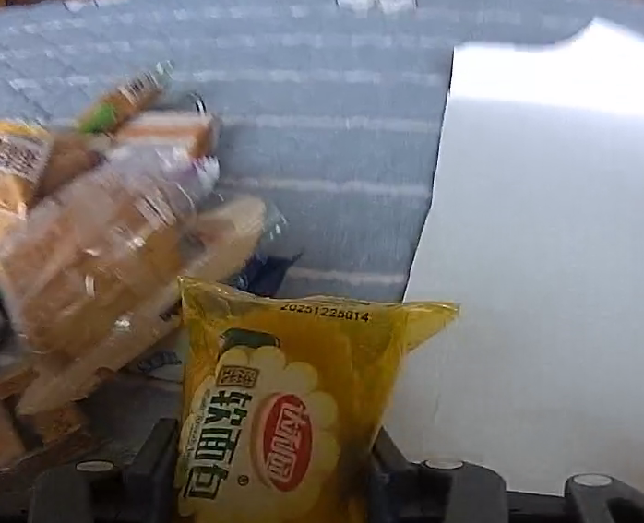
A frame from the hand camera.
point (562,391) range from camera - 7.3 inches
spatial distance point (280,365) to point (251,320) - 0.4 inches
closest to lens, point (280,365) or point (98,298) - point (280,365)
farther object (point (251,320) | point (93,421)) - point (93,421)
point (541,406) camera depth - 7.2 inches
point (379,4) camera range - 16.6 inches
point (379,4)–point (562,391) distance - 12.3 inches
